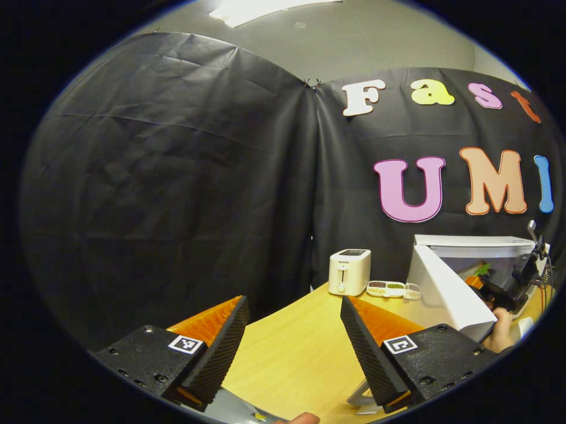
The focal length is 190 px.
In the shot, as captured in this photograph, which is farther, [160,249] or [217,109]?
[217,109]

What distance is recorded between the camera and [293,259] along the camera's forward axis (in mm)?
800

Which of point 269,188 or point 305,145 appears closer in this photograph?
point 269,188

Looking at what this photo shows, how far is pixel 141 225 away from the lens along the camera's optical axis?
39.7cm

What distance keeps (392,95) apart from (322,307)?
1.117 meters

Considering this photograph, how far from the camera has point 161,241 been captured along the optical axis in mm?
435

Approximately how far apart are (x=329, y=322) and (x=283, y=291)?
37.8 cm

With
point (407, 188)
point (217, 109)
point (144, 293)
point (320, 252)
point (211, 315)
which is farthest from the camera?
point (320, 252)

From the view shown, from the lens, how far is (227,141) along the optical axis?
0.580m

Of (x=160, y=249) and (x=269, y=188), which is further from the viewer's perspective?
(x=269, y=188)

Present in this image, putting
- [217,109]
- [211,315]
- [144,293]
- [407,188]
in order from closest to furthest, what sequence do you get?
1. [211,315]
2. [144,293]
3. [217,109]
4. [407,188]

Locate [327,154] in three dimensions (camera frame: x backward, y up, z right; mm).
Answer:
(-911, 338, 226)

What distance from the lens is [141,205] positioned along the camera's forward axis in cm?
39.8

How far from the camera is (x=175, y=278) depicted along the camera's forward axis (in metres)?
0.449

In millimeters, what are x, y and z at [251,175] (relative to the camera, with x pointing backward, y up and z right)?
(-653, 146, -113)

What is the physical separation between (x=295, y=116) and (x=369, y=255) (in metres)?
0.807

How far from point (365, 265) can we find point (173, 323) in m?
0.681

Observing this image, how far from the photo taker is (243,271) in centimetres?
61.4

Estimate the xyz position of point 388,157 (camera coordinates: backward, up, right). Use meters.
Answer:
(-0.698, 0.274, 0.453)

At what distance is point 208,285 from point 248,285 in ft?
0.515

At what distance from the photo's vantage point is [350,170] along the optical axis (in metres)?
0.830

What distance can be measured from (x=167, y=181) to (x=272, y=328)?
512 millimetres

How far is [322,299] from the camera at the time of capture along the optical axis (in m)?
0.551
